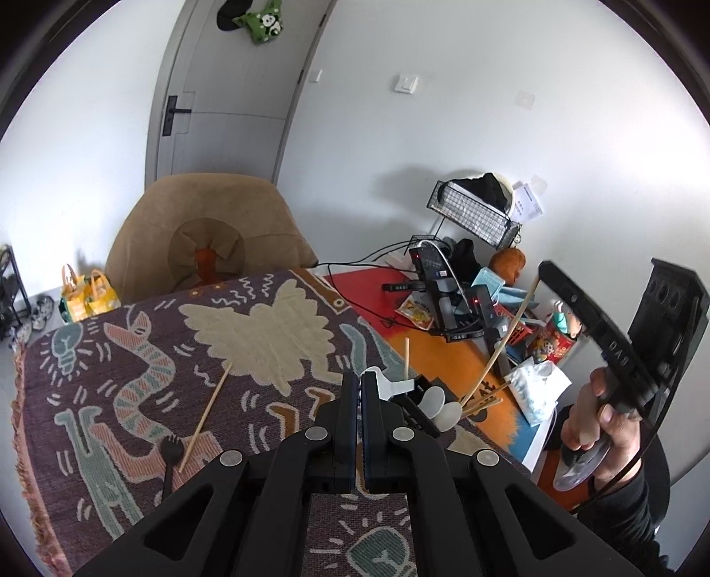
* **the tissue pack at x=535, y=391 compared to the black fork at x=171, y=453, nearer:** The black fork
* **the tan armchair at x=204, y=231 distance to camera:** 59.8 centimetres
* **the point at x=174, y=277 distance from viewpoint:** 59.1 centimetres
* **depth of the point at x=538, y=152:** 57.9 centimetres
